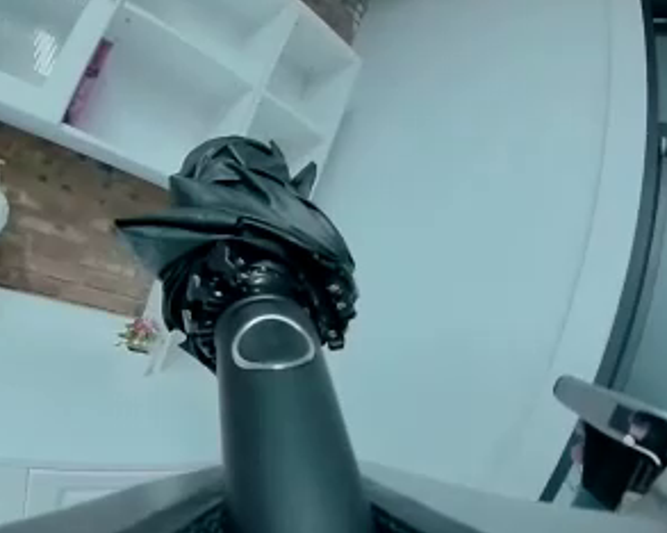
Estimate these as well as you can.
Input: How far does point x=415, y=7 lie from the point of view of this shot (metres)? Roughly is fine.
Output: 1.26
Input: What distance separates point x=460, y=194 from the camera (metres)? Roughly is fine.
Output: 0.93
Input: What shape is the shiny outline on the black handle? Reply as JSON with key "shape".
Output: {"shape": "semicircle"}
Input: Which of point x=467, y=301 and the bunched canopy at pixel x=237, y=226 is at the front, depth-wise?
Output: bunched canopy at pixel x=237, y=226
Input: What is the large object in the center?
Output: It is a folded black umbrella.
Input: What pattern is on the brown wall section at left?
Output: It has a brick pattern.
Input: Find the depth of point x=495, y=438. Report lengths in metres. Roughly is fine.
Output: 0.69
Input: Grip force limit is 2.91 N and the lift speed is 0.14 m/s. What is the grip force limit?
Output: 2.91 N
